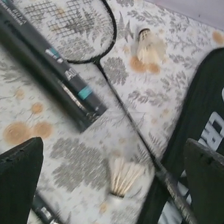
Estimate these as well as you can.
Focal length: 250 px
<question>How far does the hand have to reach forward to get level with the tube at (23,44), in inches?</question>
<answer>To be level with the tube at (23,44), the gripper must still advance 10.0 inches.</answer>
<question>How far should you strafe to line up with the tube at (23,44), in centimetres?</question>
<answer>The lateral shift required before the jaws line up with the tube at (23,44) is 14.3 centimetres to the left.</answer>
